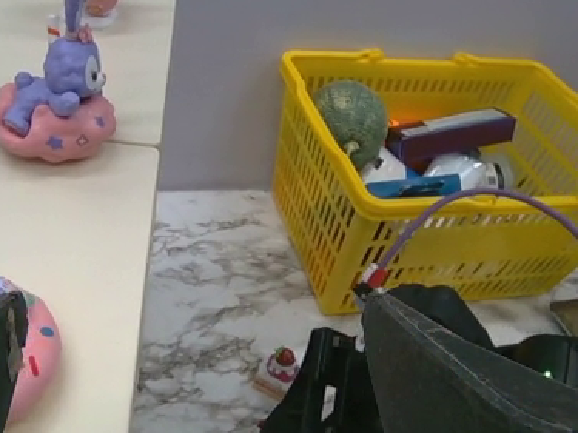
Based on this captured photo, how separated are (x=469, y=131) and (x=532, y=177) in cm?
15.1

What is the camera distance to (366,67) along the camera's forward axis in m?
0.89

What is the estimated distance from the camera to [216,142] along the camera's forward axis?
91.9cm

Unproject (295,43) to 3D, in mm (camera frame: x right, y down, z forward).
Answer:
(7, -238, 845)

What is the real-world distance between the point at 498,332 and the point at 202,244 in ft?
1.44

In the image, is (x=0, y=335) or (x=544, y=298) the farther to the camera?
(x=544, y=298)

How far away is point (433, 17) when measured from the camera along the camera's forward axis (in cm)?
88.8

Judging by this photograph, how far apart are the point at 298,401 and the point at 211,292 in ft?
0.97

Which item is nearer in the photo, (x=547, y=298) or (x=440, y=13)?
(x=440, y=13)

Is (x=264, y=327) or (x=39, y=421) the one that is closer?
(x=39, y=421)

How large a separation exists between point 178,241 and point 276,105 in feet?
0.82

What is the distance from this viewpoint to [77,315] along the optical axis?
0.24 m

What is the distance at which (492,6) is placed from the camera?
909 millimetres

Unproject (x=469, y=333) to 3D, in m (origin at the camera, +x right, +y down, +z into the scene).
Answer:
(0.125, 0.082, 0.435)

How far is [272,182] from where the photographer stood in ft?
3.31

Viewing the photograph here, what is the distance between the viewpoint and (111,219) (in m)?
0.28

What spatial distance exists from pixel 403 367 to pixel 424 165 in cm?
84.9

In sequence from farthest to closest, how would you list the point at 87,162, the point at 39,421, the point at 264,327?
1. the point at 264,327
2. the point at 87,162
3. the point at 39,421

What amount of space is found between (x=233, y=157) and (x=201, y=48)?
0.660 feet

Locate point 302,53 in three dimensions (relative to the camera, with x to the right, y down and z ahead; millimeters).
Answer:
(17, -225, 846)

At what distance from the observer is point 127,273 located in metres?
0.26

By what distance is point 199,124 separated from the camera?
884 millimetres

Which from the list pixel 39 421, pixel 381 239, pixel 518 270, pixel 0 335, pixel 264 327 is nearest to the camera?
pixel 0 335
